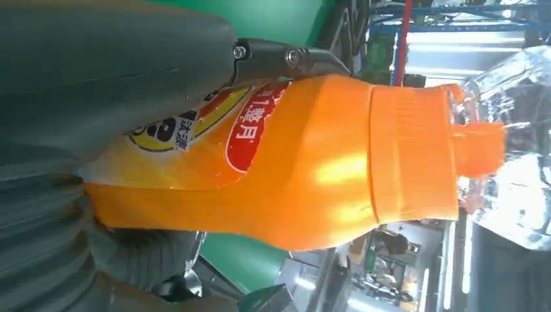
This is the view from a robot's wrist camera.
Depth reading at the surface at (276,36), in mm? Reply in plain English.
The image puts the surface at (276,36) at a depth of 517 mm.

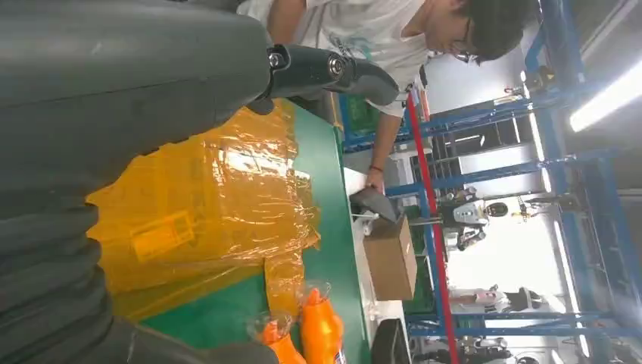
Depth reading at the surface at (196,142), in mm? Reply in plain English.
The image puts the surface at (196,142) at a depth of 402 mm.

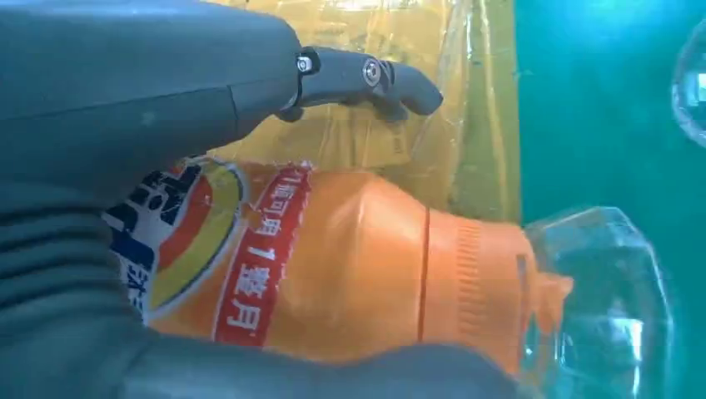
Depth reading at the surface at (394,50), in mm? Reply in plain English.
The image puts the surface at (394,50) at a depth of 173 mm.

